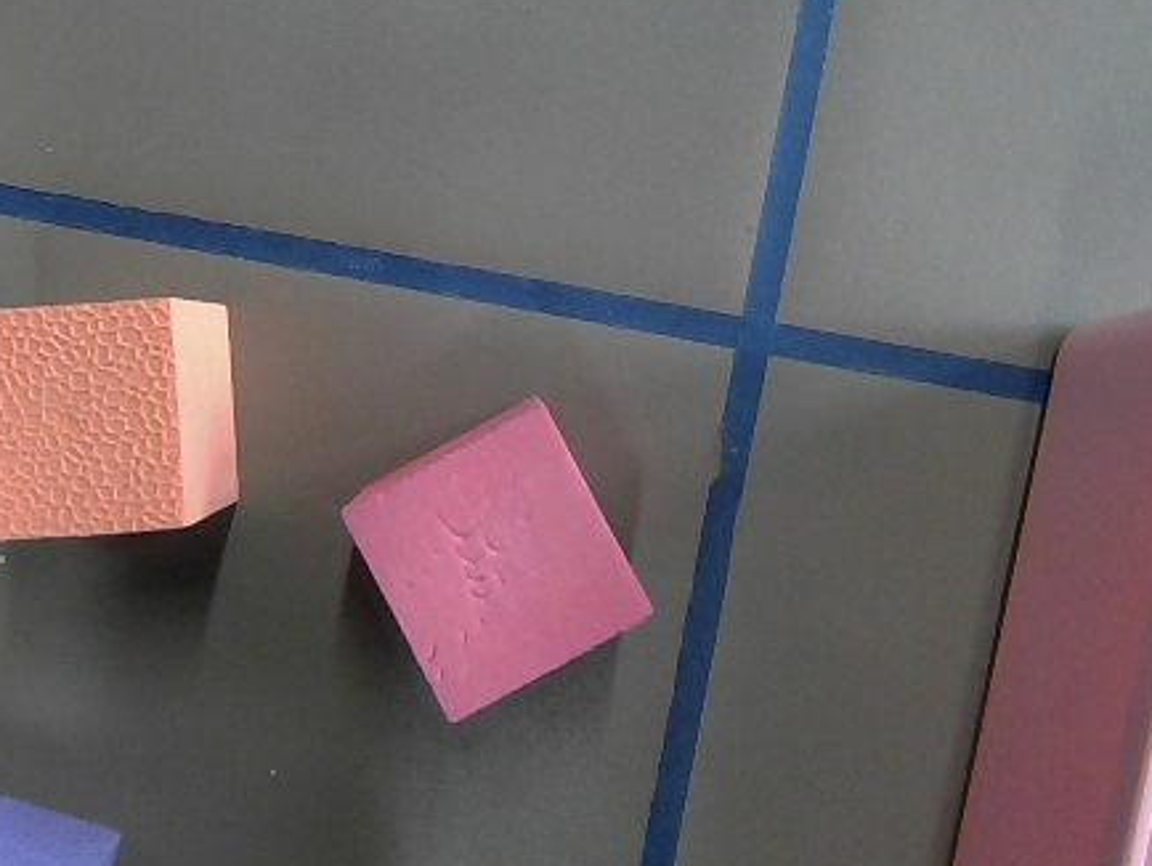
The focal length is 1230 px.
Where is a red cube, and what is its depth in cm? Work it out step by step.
Pixel: (497, 553)
Edge pixels: (436, 449), (554, 669)
Apparent size = √((554 - 436)² + (669 - 449)²) = 250 px
Physical size ≈ 6.4 cm
Distance from the camera = focal length × physical size / apparent size = 1230 × 6.4 / 250 = 31.5 cm
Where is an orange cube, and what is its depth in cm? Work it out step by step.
Pixel: (96, 418)
Edge pixels: (88, 304), (101, 535)
Apparent size = √((101 - 88)² + (535 - 304)²) = 231 px
Physical size ≈ 6.0 cm
Distance from the camera = focal length × physical size / apparent size = 1230 × 6.0 / 231 = 31.9 cm
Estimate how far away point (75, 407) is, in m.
0.318
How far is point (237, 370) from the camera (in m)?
0.377
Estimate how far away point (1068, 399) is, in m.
0.350
